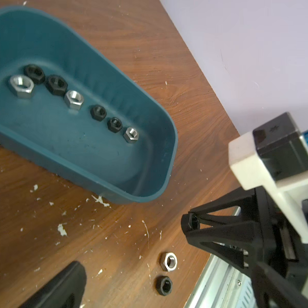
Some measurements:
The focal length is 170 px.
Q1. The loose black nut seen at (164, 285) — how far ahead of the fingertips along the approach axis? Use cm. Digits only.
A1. 9.2

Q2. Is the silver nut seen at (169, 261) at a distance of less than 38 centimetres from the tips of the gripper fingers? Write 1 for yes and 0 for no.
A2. 1

